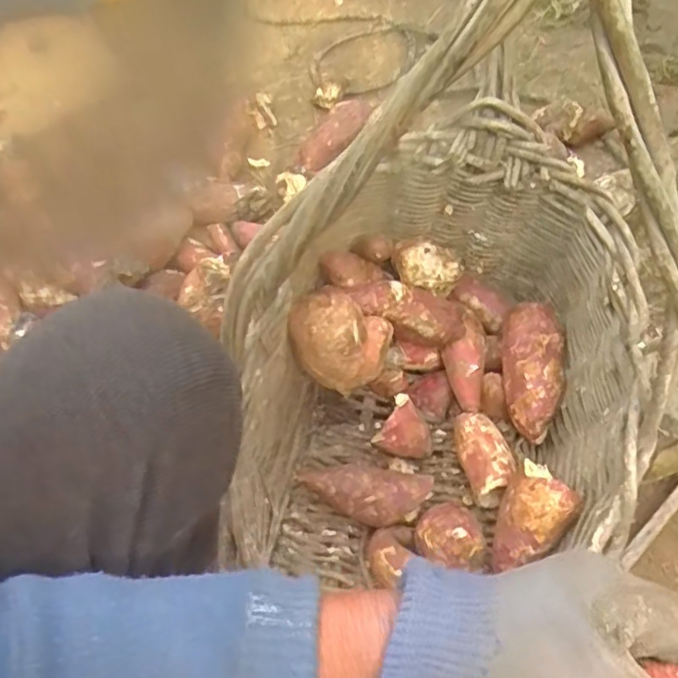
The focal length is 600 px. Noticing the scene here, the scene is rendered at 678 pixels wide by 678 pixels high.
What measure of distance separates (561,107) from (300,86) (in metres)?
0.444

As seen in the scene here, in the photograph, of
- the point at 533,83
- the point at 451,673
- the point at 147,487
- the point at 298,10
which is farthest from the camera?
the point at 298,10

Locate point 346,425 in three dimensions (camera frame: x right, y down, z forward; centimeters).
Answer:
(0.9, 10.0, 70.0)

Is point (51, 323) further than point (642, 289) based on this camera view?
No

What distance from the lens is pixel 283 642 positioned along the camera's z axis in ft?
0.776

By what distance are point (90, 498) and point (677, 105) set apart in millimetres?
1074

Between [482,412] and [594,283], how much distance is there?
0.631 ft

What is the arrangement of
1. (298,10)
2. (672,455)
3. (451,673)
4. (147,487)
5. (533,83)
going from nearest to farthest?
(451,673)
(147,487)
(672,455)
(533,83)
(298,10)

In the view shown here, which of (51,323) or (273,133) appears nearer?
(51,323)

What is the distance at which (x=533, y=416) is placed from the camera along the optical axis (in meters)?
0.632

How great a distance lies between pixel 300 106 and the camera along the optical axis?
1.041 meters

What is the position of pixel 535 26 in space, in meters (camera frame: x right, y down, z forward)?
(0.355, -0.564, 1.085)

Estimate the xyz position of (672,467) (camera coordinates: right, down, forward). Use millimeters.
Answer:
(380, 147, 685)

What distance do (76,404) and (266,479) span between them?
1.247ft

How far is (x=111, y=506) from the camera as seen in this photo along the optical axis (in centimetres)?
28.0

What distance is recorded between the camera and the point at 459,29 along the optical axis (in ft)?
0.944

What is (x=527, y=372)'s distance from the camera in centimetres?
63.5

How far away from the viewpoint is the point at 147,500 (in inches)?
11.38

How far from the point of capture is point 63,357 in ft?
0.918

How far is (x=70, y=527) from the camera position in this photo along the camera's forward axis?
278 mm

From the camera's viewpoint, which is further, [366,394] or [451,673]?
[366,394]

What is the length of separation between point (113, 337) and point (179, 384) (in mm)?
38

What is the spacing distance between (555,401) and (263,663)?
0.476 metres
